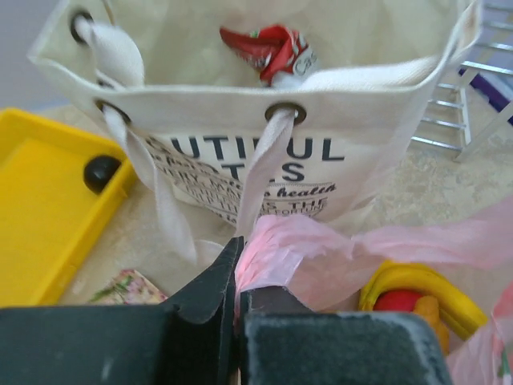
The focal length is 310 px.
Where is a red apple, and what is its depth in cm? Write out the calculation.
Location: (398, 302)
Opposite edges: (376, 299), (416, 301)
Size in the image = sqrt((416 - 376)^2 + (301 - 299)^2) = 40 px
Physical size ≈ 4.6 cm
Distance = focal length * physical size / size in the image = 310 * 4.6 / 40 = 35.6 cm
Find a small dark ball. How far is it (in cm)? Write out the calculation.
Location: (102, 172)
Opposite edges: (87, 187), (109, 155)
Size in the image = sqrt((109 - 87)^2 + (187 - 155)^2) = 39 px
Physical size ≈ 5.9 cm
Distance = focal length * physical size / size in the image = 310 * 5.9 / 39 = 46.9 cm
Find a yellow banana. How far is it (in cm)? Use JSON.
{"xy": [417, 285], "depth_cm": 37.3}
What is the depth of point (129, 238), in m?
0.477
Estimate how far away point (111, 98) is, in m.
0.207
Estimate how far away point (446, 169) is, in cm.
58.1
